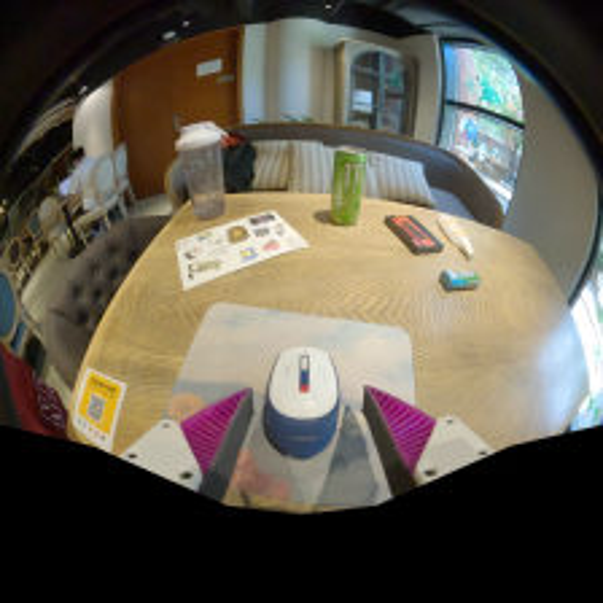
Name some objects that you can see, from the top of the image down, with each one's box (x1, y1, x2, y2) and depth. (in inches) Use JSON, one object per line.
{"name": "clear plastic tumbler", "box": [175, 121, 226, 221], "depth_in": 13.2}
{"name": "striped cushion", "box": [250, 140, 291, 191], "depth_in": 44.4}
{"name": "black backpack", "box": [223, 140, 256, 194], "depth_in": 43.3}
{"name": "striped cushion", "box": [288, 140, 382, 199], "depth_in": 41.2}
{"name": "green drink can", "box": [331, 145, 366, 226], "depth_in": 13.7}
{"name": "striped cushion", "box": [369, 153, 436, 207], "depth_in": 41.0}
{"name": "white sticker sheet", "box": [175, 210, 310, 291], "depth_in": 14.9}
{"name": "black and red box", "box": [385, 215, 444, 253], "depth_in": 16.6}
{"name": "white marker pen", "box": [436, 215, 474, 258], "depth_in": 17.9}
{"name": "blue and green battery", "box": [439, 272, 482, 291], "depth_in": 12.6}
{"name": "grey mouse pad", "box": [167, 304, 415, 506], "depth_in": 10.4}
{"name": "blue and white computer mouse", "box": [264, 347, 339, 460], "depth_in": 7.3}

